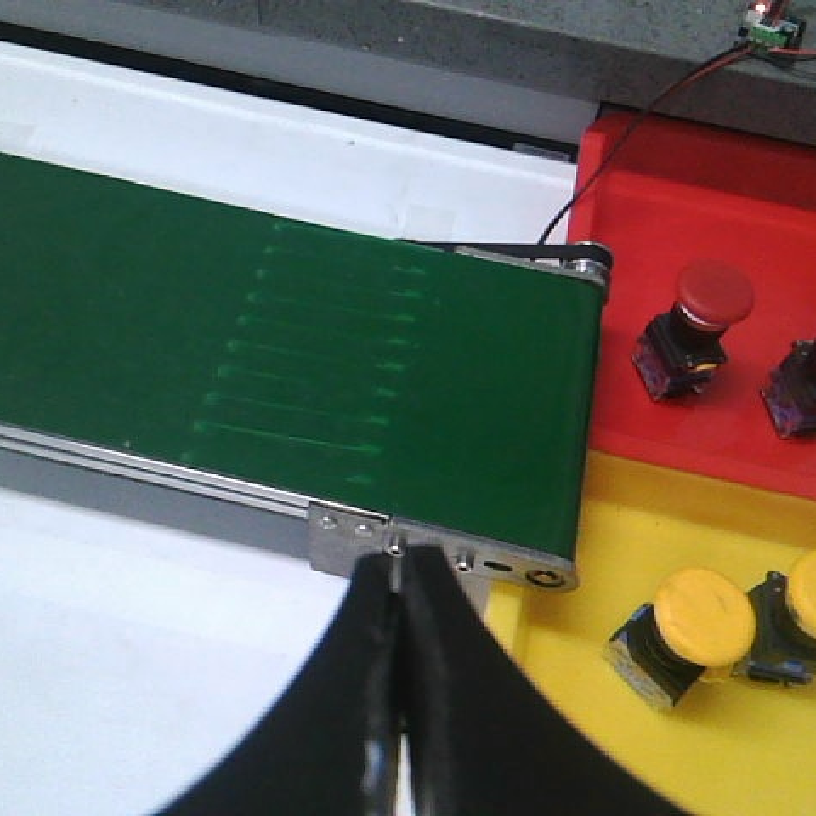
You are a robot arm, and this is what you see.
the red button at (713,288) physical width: 3.6 centimeters
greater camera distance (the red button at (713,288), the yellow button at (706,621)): the red button
